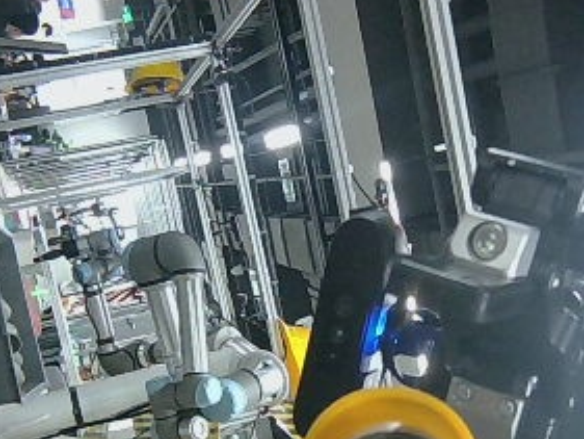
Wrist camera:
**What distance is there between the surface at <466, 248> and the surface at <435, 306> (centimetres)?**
2.4 cm

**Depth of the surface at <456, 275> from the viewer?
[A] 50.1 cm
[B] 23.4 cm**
[B] 23.4 cm

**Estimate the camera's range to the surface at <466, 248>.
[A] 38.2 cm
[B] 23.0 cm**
[B] 23.0 cm

